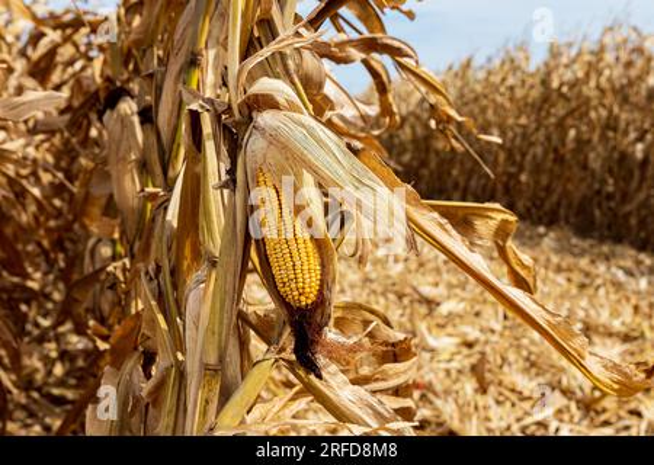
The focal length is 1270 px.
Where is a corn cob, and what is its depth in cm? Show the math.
Pixel: (288, 249)
Endpoints: (260, 169), (308, 307)
Span in the image = √((308 - 260)² + (307 - 169)²) = 146 px
True span ≈ 15.5 cm
Depth = focal length · true span / span in the image = 1270 · 15.5 / 146 = 134.8 cm
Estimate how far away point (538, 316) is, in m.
1.45
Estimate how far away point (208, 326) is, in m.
1.44
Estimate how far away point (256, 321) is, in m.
1.67
